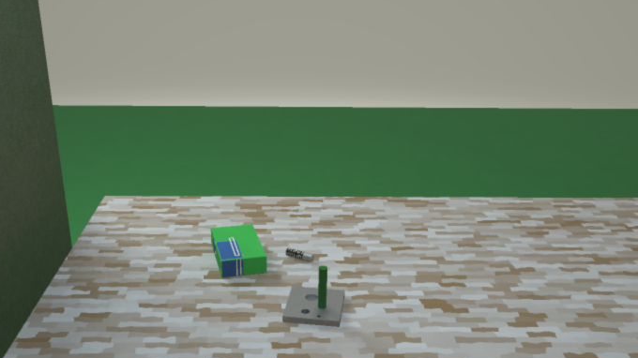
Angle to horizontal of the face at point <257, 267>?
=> ~90 degrees
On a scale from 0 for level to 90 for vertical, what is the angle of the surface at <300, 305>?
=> ~1 degree
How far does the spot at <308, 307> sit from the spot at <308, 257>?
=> ~16 cm
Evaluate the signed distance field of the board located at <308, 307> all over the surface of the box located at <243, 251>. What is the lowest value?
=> ~7 cm
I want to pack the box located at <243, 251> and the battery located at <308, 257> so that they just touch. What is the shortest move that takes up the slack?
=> ~4 cm
